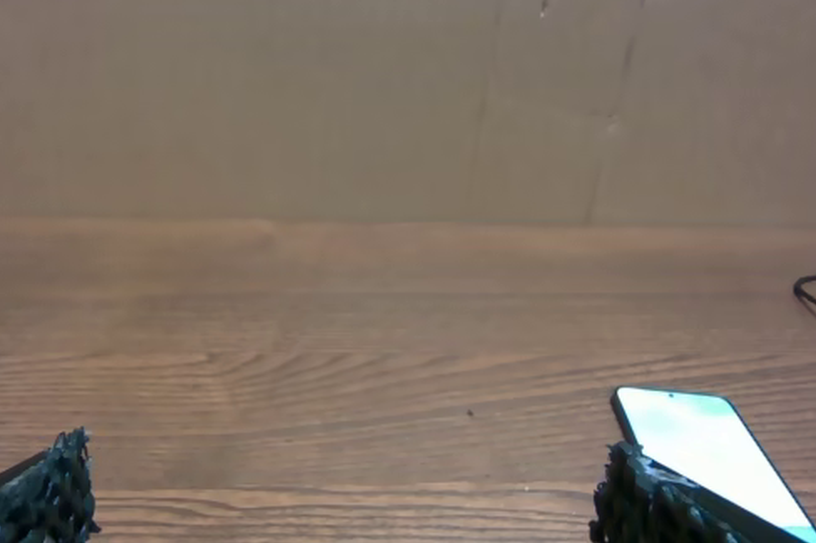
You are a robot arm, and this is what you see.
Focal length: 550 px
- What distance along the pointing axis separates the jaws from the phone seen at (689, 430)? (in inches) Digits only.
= 7.4
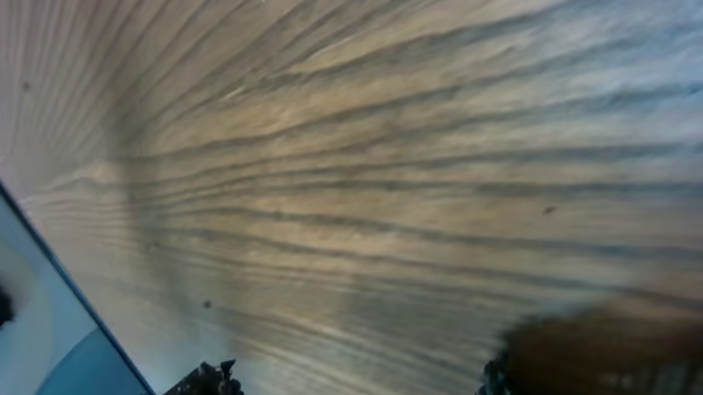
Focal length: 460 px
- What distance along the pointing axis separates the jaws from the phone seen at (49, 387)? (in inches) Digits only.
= 1.9
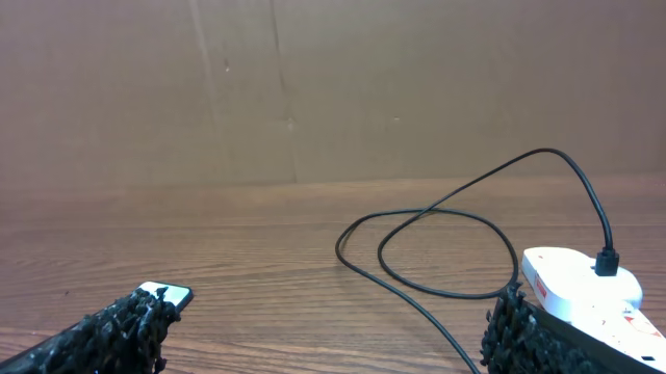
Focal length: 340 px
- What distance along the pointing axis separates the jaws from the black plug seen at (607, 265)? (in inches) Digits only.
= 5.9
